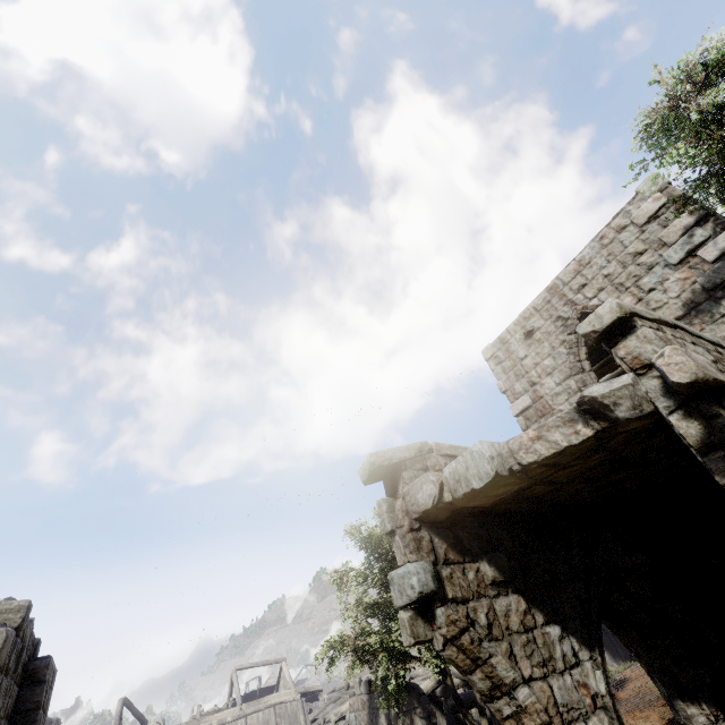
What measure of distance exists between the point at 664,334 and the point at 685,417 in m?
1.02

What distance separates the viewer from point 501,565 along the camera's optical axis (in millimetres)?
4770

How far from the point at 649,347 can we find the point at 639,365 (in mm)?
191

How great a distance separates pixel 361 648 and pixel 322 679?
82.1 meters

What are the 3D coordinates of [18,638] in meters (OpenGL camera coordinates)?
(-5.20, -4.17, -5.48)

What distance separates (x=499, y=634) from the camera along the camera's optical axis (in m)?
4.21

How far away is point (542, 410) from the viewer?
9617 mm

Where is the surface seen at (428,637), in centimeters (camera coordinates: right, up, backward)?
(75, -309, -408)

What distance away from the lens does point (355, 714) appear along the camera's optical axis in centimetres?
1326

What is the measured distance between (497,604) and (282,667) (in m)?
43.6

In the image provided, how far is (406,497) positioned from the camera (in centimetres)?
486

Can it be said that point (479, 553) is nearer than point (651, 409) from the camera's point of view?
No

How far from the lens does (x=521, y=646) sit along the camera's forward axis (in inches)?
167

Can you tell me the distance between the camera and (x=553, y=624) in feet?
15.2

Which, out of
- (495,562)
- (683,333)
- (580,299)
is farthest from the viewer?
(580,299)

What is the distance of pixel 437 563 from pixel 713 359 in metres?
3.90

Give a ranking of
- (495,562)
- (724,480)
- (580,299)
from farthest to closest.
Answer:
(580,299) > (495,562) > (724,480)

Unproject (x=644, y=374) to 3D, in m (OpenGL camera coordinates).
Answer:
(2.70, -0.11, -3.48)

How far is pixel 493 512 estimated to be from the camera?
523 cm

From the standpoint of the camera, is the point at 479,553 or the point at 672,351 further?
the point at 479,553

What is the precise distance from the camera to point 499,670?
3.92m

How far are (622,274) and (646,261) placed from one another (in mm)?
501

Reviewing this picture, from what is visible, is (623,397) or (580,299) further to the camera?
(580,299)
